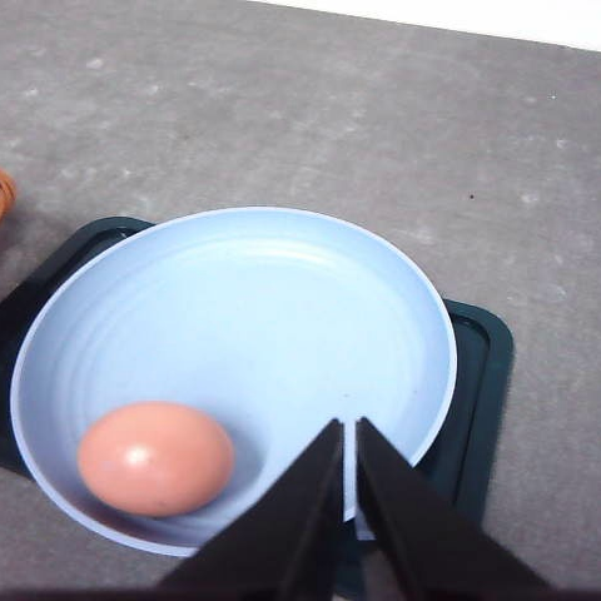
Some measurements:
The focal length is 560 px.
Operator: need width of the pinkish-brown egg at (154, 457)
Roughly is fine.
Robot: 0.06 meters
